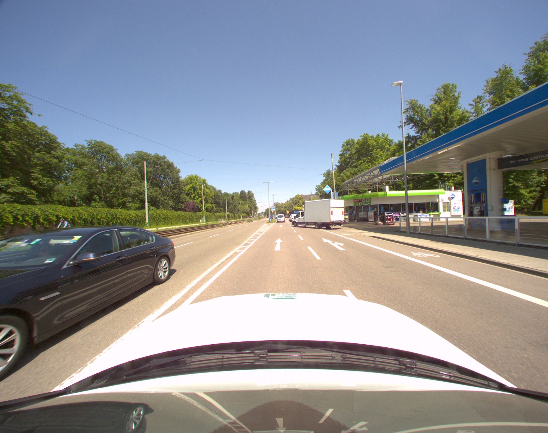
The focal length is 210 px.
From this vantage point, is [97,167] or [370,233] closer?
[370,233]

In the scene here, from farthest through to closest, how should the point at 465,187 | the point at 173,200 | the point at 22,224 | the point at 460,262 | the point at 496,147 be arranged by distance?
the point at 173,200
the point at 22,224
the point at 465,187
the point at 496,147
the point at 460,262

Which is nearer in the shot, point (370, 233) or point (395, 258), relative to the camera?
point (395, 258)

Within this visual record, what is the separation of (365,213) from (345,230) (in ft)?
30.5

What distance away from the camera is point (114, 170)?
3589 cm

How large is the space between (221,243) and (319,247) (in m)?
5.78

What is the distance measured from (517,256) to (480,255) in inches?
31.9

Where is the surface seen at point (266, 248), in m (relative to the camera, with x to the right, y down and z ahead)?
(-0.56, 1.57, 9.85)

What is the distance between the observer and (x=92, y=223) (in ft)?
75.9

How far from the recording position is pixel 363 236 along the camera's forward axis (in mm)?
14862

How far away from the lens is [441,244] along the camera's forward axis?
903cm

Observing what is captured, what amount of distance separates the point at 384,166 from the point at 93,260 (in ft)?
62.6

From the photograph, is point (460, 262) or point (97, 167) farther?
point (97, 167)

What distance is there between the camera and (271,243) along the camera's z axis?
1149 cm

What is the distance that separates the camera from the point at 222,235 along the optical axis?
17.9 metres

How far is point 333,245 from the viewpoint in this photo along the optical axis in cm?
1043

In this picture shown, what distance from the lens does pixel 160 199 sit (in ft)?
146

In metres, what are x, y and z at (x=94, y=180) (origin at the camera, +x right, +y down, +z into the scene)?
(-30.03, -5.59, 33.63)

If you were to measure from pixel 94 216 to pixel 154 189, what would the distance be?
28.4 metres

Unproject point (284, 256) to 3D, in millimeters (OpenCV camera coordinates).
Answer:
(244, 1535, 7668)

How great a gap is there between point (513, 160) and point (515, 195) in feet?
74.9

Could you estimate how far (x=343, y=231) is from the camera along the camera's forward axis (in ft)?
62.3

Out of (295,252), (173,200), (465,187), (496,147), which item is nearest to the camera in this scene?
(295,252)
